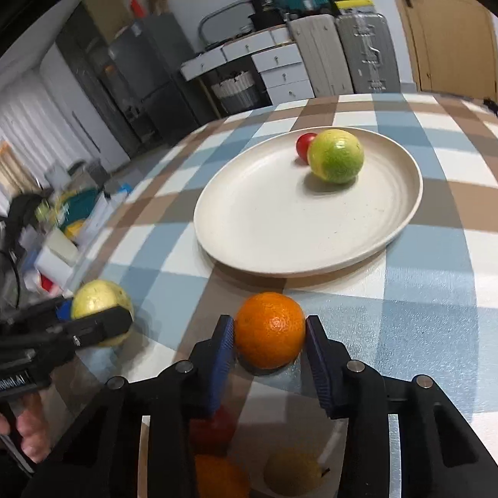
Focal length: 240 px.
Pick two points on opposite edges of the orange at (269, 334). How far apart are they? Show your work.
Physical size ≈ 4.0 cm
Opposite edges: (269, 292), (269, 369)
Size in pixels = 369 - 292 = 77 px
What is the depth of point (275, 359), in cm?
10.9
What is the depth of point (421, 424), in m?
0.048
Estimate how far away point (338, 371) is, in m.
0.078
